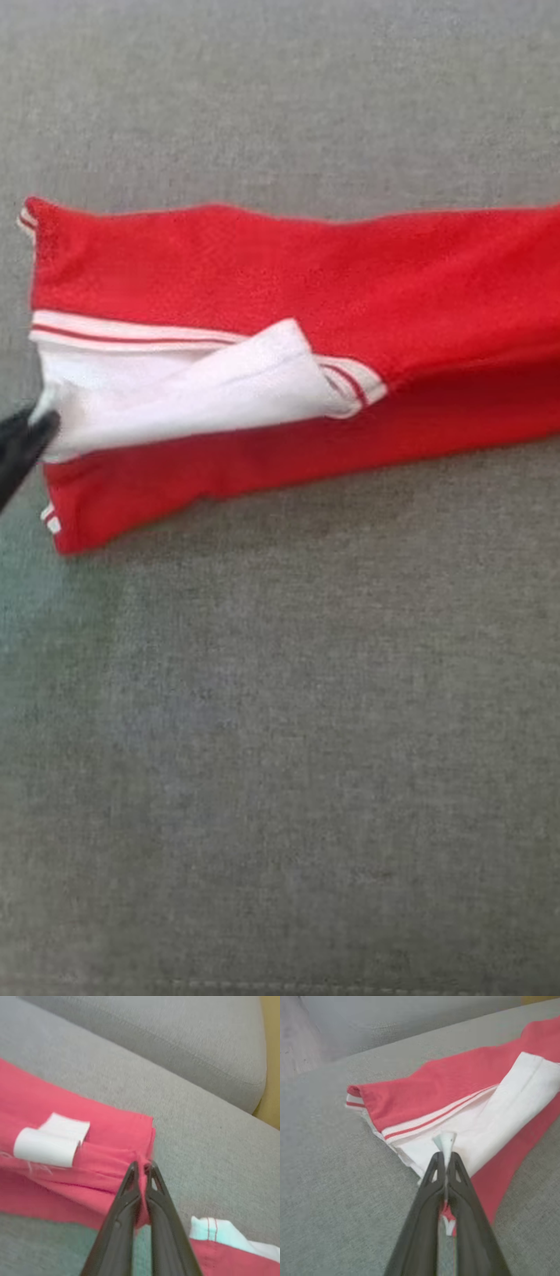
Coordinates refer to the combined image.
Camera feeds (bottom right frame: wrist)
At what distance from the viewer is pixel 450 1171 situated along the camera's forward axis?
0.09 meters

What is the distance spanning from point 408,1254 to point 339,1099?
21.3cm

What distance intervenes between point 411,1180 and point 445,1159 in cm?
7.2

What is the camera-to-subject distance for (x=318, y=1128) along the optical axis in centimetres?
20.6

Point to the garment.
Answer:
[492,1093]

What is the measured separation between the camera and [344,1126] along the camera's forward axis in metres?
0.20

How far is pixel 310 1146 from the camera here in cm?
19.3

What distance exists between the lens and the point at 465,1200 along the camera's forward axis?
71 mm

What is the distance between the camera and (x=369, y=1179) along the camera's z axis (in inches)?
6.44

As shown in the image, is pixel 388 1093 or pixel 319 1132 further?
pixel 319 1132

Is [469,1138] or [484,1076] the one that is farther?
[484,1076]

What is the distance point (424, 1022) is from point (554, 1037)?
11.98 inches

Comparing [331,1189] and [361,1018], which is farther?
[361,1018]

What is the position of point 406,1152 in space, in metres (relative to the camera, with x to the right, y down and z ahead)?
(-0.010, 0.013, 0.149)

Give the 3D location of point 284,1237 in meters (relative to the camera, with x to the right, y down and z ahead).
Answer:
(-0.099, 0.074, 0.145)

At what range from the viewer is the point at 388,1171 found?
166 mm

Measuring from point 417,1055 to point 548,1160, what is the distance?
0.706 ft

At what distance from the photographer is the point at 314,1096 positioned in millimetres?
241
